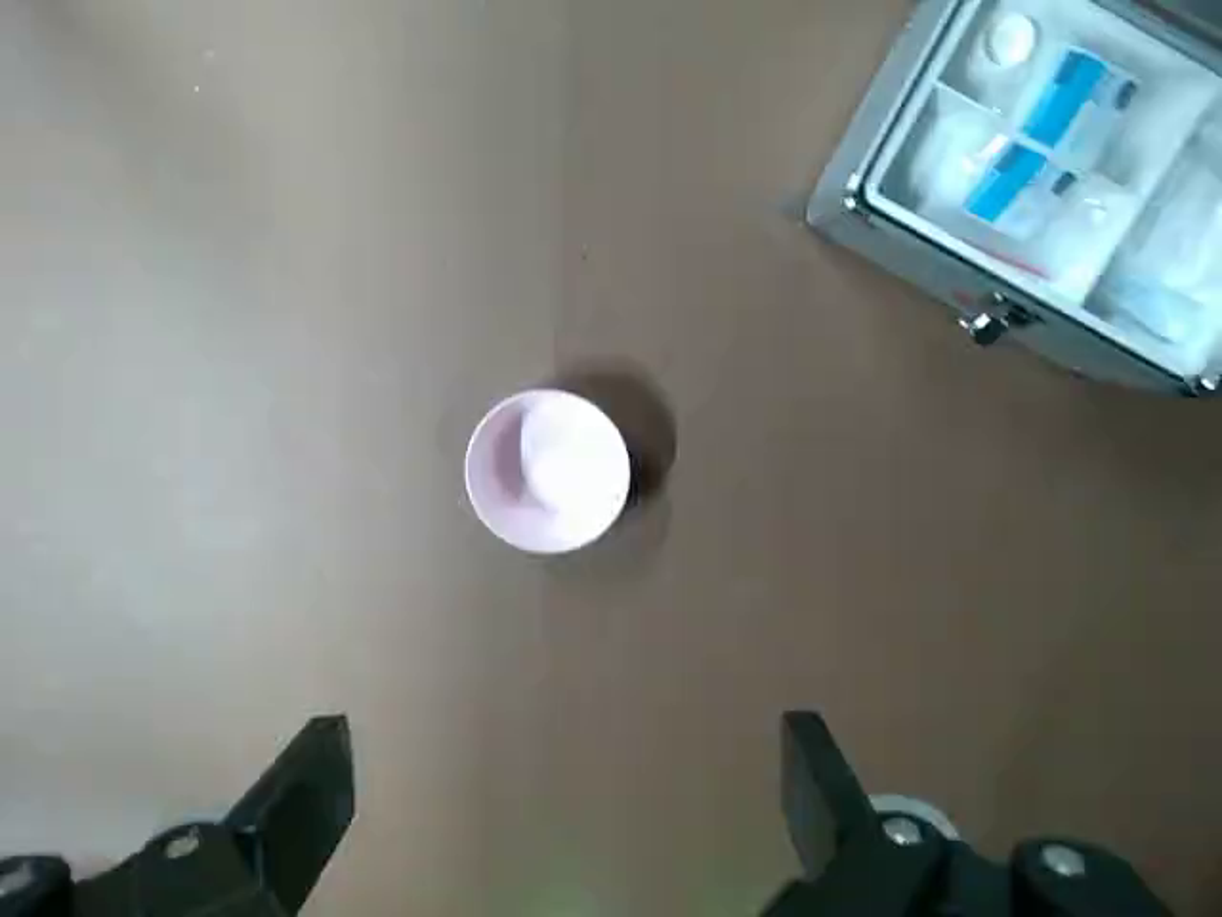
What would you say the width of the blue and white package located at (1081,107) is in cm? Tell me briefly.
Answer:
4.4 centimeters wide.
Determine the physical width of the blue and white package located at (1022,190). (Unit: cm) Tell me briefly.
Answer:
Just about 4.8 centimeters.
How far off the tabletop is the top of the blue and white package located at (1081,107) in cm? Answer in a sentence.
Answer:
Its top is 11.9 centimeters up.
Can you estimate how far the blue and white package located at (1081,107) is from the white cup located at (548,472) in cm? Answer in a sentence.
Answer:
I'd say 40.9 centimeters.
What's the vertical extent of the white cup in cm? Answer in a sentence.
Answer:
It stands 3.2 centimeters high.
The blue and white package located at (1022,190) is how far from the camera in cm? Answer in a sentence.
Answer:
It's 43.2 centimeters away.
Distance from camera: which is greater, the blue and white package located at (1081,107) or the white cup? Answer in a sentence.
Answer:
My answer is the white cup.
